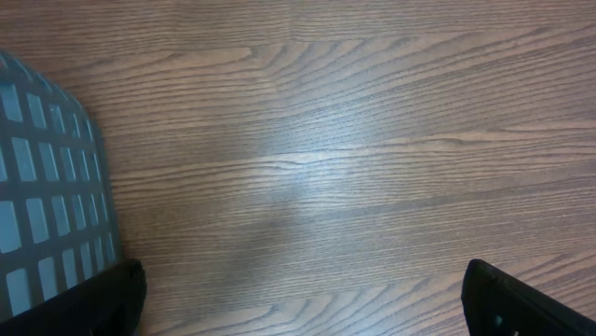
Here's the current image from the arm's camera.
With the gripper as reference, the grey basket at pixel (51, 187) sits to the left.
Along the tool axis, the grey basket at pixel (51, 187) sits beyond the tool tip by 10.2 cm.
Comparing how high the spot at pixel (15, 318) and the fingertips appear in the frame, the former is lower.
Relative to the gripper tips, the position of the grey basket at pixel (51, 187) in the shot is higher.
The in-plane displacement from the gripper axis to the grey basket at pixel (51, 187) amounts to 16.4 cm left and 2.6 cm down.
